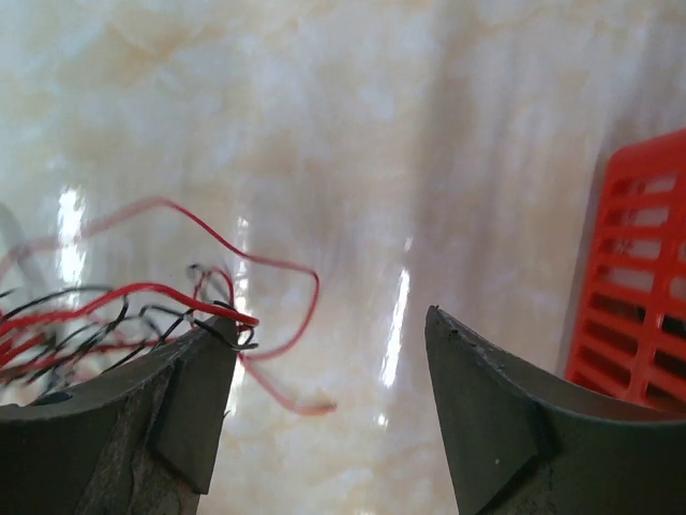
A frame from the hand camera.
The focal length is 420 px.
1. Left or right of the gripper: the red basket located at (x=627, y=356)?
Right.
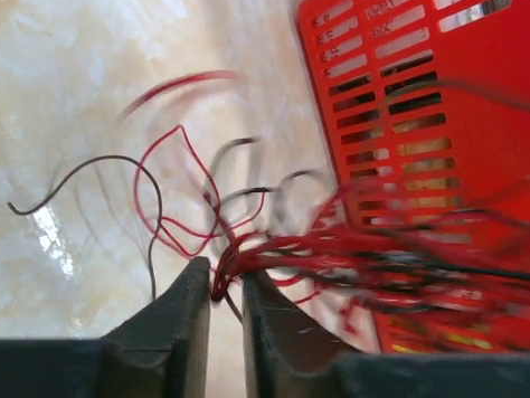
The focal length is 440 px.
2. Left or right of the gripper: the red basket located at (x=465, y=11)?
Right.
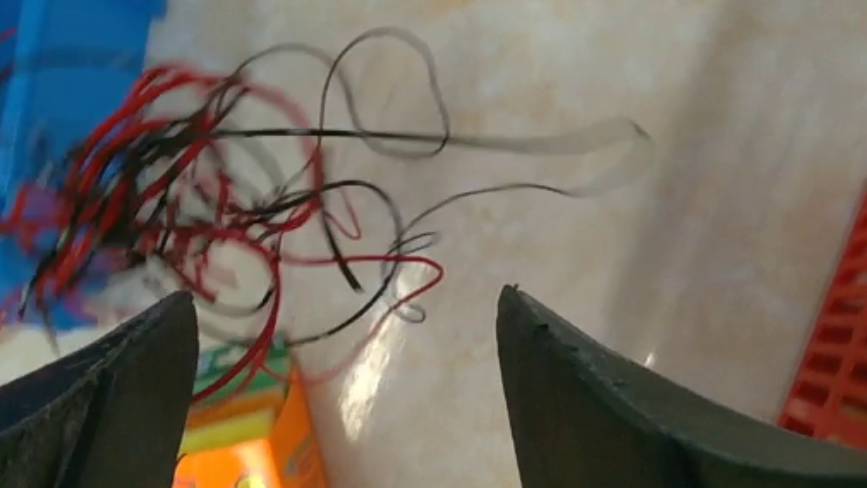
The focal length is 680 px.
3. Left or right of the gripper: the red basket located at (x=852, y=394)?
Right.
